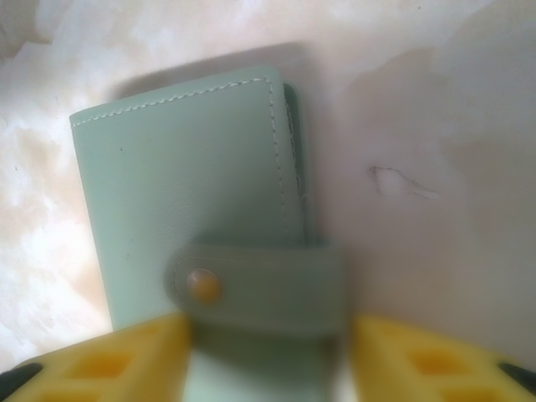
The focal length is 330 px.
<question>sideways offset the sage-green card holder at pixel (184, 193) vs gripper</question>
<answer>Left by 2.3 cm</answer>
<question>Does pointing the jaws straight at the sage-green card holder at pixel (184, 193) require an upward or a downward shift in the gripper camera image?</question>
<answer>Up</answer>
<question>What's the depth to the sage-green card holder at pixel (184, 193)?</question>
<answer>9.0 cm</answer>
